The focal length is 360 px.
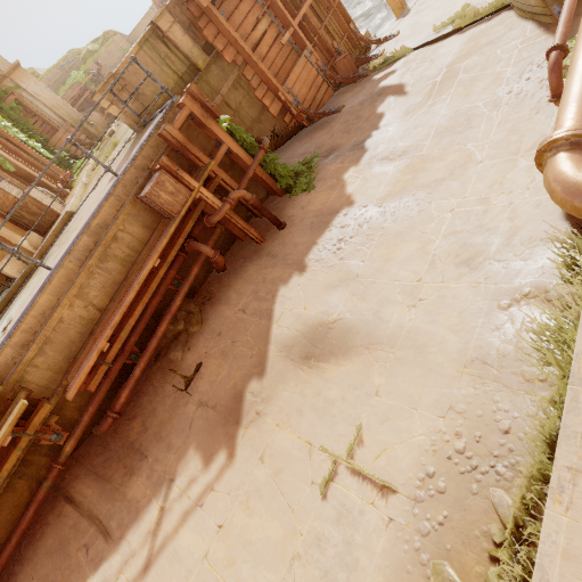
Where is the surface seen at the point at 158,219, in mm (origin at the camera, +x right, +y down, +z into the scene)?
(-2568, -1402, 6986)

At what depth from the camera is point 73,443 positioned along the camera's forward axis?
613cm

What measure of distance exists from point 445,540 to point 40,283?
283 inches

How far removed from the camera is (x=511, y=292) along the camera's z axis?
4121mm

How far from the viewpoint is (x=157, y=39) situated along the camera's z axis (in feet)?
28.4

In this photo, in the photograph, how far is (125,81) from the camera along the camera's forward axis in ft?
27.1

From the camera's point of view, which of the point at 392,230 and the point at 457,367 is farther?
the point at 392,230

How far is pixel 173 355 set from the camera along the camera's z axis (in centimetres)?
676

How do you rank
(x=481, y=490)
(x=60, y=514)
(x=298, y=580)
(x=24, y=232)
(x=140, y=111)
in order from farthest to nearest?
(x=24, y=232) > (x=140, y=111) > (x=60, y=514) > (x=298, y=580) > (x=481, y=490)

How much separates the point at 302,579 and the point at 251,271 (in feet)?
16.5

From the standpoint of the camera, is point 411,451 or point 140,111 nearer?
point 411,451

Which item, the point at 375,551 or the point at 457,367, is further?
the point at 457,367

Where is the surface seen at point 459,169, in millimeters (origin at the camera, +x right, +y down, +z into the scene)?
(2847, -2070, 6148)

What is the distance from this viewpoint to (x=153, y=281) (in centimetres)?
665

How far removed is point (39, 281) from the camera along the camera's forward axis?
6.80 metres

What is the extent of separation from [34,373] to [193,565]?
3829mm

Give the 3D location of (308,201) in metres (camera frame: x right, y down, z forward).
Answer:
(0.37, -2.00, 7.98)

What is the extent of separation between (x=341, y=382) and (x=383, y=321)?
3.30ft

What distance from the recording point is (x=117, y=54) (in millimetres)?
26840

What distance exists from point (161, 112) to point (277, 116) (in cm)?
439

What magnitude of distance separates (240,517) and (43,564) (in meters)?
3.43

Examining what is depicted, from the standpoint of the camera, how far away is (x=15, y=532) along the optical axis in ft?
18.8

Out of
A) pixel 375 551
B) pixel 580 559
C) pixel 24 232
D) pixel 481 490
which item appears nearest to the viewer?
pixel 580 559
